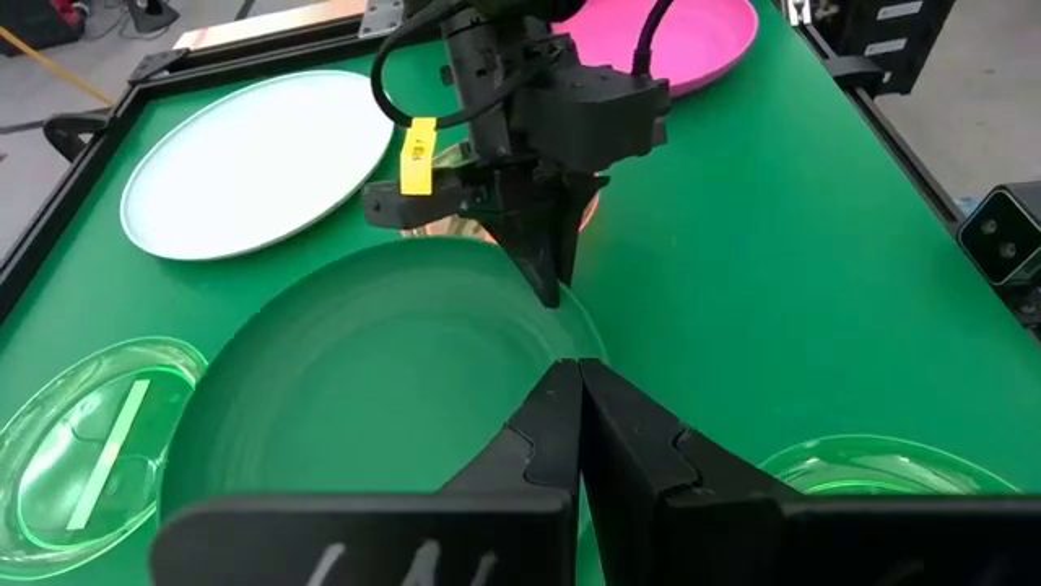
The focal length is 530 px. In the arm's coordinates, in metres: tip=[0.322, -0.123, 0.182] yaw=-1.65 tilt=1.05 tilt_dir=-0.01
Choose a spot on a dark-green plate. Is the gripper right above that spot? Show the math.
Dark-green plate: at (366, 383)
Spot straight below the gripper: (596, 582)
Offset right in the image: about -0.133 m
Offset up in the image: about 0.115 m
Image right, in the arm's axes = (cos(yaw), sin(yaw)) = (cos(-1.65), sin(-1.65)) = (-0.079, -0.997)
Image up, in the arm's axes = (-sin(yaw), cos(yaw)) = (0.997, -0.079)
Move = offset right * image right + offset up * image up = -0.133 * (-0.079, -0.997) + 0.115 * (0.997, -0.079) = (0.125, 0.124) m
Target = tip + move = (0.322, -0.123) + (0.125, 0.124) = (0.447, 0.001) m
Length of the move = sqrt(0.125^2 + 0.124^2) = 0.176 m
Lined up (within 0.02 m)? 0.176 >= 0.02, so no
